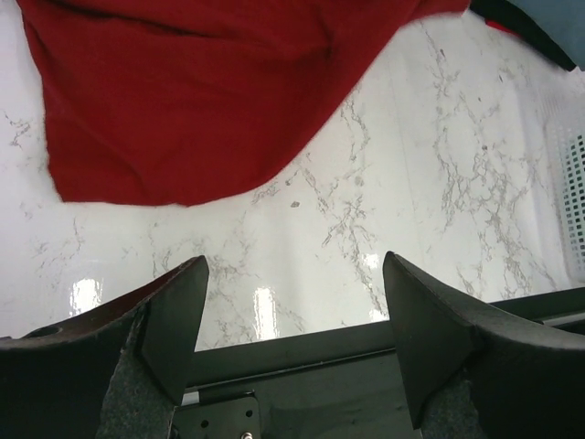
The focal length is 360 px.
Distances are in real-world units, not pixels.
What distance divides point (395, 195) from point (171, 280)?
386mm

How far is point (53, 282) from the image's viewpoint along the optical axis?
0.298 meters

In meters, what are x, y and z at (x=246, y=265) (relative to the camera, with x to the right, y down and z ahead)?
(-0.052, 0.046, 0.365)

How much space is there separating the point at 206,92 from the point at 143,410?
0.340 meters

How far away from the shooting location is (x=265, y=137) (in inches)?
15.61

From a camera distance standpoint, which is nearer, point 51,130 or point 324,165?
point 51,130

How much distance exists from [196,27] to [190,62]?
40mm

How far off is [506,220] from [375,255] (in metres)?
0.248

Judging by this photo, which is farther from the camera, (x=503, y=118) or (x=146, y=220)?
(x=503, y=118)

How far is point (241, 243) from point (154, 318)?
0.897 feet

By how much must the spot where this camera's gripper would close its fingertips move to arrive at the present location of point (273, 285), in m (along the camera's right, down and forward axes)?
(-0.023, 0.049, 0.222)

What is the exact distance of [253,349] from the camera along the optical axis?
0.351 meters

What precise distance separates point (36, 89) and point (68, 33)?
59 mm

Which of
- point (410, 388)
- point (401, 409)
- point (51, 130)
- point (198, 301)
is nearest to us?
point (410, 388)

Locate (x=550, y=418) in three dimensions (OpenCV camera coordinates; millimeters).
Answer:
(40, 31, 56)

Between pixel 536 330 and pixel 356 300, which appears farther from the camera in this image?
pixel 356 300

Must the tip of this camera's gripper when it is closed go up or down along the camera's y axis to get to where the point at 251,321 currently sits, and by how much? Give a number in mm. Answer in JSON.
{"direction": "down", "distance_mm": 81}

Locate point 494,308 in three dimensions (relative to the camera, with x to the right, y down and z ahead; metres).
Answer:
(0.050, 0.022, 0.090)

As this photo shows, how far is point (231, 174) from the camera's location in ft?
1.224

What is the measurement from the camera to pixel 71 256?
12.07 inches

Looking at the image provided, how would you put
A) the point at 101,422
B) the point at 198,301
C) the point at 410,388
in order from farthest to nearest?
the point at 198,301 → the point at 410,388 → the point at 101,422

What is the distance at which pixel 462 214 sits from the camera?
0.499 meters

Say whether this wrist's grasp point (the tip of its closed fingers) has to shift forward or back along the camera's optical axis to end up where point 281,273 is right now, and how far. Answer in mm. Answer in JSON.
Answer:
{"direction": "forward", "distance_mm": 229}

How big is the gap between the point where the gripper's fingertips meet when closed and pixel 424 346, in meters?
0.063

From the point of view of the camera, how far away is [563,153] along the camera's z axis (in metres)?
0.627

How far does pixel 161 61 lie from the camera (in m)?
0.353

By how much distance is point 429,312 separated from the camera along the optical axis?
0.324 feet
